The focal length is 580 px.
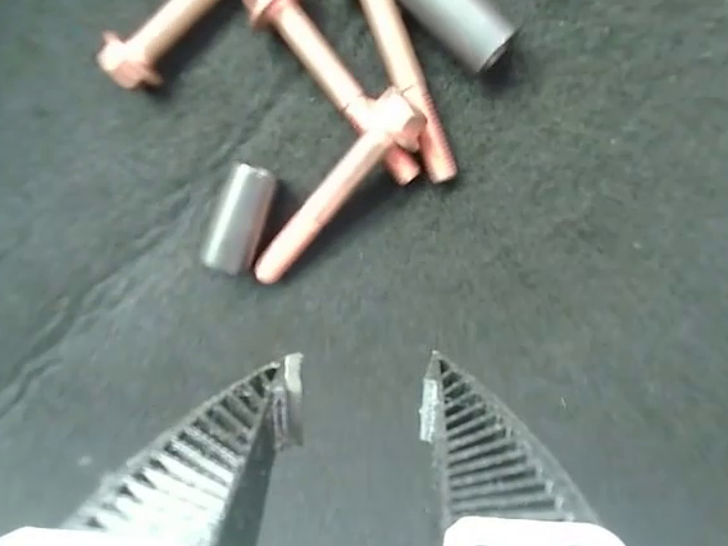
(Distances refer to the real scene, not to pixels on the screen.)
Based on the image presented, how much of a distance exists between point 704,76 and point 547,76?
1.62 inches

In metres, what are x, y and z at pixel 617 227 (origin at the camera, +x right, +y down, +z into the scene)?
(0.075, -0.013, 0.174)

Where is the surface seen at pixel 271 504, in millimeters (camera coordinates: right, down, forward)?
(-35, 87, 216)

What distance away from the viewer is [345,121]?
0.588 feet

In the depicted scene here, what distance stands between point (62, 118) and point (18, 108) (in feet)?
0.054

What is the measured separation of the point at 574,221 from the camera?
0.175 metres

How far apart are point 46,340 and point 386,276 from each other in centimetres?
13.1

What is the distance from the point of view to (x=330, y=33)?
6.86 inches

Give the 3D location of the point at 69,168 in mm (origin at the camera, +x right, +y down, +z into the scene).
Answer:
(-100, -36, 197)

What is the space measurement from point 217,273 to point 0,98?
94 mm

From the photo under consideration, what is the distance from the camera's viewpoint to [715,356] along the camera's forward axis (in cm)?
17.7

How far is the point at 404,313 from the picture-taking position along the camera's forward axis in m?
0.190

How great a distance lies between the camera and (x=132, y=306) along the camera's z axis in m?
0.206

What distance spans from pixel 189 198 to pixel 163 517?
0.436 feet

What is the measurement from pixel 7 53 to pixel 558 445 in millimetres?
224

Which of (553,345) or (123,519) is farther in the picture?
(553,345)

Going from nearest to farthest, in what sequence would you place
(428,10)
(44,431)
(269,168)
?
1. (428,10)
2. (269,168)
3. (44,431)

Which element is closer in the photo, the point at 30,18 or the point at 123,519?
the point at 123,519

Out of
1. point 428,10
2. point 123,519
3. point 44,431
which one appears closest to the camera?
point 123,519

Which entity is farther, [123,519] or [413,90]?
[413,90]

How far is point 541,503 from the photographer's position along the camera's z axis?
0.086 meters

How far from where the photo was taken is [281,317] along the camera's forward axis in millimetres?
198

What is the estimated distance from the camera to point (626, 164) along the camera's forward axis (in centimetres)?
16.9
